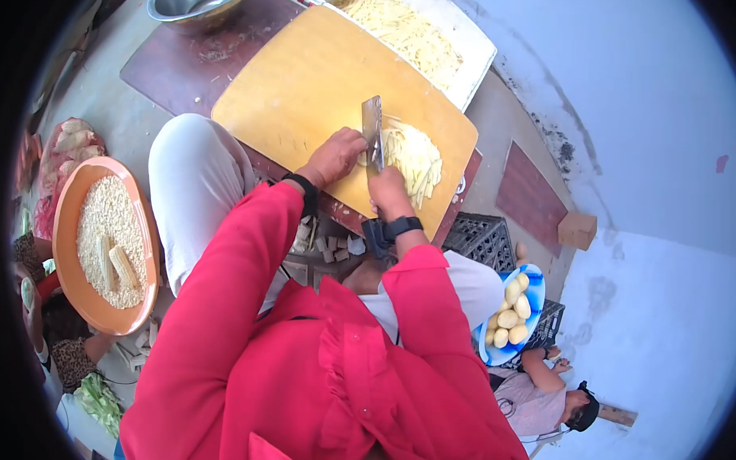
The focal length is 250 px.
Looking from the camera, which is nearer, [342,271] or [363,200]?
[363,200]

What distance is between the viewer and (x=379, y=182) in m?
0.420

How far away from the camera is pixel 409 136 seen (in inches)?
21.32

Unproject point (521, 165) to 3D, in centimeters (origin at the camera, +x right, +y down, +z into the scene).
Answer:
(81.8, -35.6, 110.8)

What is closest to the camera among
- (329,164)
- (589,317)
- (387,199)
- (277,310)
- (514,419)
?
(277,310)

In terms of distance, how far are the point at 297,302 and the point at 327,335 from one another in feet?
0.459

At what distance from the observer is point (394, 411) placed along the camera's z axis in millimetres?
180

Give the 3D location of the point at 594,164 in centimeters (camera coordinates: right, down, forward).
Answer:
(147.6, -44.6, 106.1)

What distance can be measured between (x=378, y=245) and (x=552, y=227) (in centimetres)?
157.3

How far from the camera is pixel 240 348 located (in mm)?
181

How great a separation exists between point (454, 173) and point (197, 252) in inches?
23.98

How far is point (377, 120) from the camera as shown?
0.428 metres

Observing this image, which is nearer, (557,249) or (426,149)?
(426,149)

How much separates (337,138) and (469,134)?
15.88 inches

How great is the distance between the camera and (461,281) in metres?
0.439

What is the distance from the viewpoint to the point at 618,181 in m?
1.034

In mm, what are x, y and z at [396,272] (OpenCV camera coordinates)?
(43, 64, 363)

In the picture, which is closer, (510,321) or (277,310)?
(277,310)

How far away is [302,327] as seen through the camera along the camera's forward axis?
24.5cm

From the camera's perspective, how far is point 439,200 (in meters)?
0.613

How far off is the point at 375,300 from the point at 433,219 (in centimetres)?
25.3

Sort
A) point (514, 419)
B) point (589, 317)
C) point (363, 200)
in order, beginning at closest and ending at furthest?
point (363, 200) → point (514, 419) → point (589, 317)

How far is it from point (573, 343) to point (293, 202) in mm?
2260
